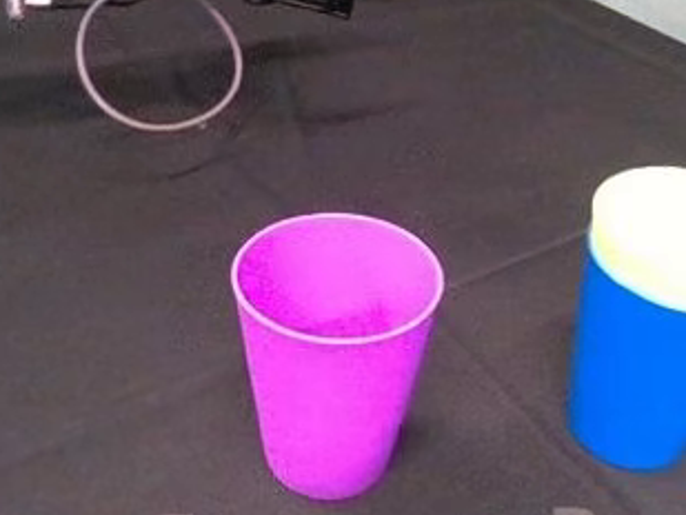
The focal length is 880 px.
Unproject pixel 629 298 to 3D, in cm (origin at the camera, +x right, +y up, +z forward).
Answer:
(8.7, -1.2, 26.8)

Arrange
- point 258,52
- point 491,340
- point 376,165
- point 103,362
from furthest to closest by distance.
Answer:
point 258,52
point 376,165
point 491,340
point 103,362

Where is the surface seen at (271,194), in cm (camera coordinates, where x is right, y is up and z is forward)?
(-3.6, 3.2, 44.5)

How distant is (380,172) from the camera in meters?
0.47

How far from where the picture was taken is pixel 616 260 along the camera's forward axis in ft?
0.89

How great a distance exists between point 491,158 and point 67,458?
28.5 centimetres

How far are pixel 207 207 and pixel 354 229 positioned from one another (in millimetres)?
160

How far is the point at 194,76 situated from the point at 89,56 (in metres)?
0.07

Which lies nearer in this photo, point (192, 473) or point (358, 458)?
point (358, 458)

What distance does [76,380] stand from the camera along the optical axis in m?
0.33

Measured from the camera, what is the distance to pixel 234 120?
0.50 m

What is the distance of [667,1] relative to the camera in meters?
0.96

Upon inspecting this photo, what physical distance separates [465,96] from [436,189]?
0.11 meters

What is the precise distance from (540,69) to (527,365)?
28.7cm

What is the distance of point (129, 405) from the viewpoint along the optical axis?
32.6 cm

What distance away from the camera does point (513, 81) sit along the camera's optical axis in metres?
0.57

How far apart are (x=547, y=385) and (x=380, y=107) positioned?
0.780ft

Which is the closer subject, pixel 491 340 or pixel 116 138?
pixel 491 340

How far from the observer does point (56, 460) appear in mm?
303

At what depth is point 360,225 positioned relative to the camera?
289mm

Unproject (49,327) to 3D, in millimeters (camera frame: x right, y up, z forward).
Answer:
(-121, -29, 358)

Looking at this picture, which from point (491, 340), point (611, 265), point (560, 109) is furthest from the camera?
point (560, 109)

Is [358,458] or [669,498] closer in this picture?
[358,458]
